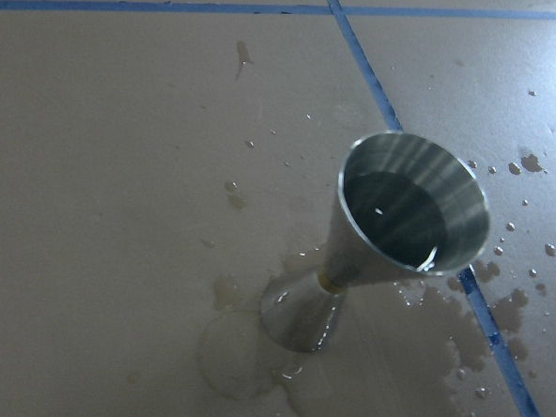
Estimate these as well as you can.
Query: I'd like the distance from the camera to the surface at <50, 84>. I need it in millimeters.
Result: ~256 millimeters
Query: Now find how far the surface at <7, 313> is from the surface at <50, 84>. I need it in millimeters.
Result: ~136 millimeters
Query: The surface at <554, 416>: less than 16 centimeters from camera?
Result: no
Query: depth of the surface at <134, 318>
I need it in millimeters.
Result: ~203 millimeters
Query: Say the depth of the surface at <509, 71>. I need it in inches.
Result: ~14.7 inches
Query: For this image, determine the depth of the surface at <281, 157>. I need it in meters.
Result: ~0.270 meters
